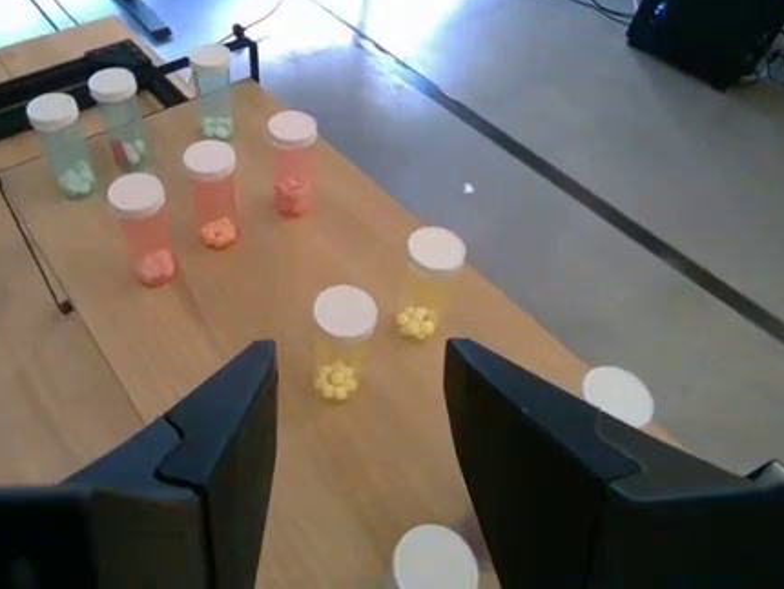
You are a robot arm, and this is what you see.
gripper opening for the pink-filled bottle at 134,190: 2.3cm.
Distance (the pink-filled bottle at 134,190, the white cap at 434,562): 20.8cm.
more distant of the white cap at 434,562 / the pink-filled bottle at 134,190: The pink-filled bottle.
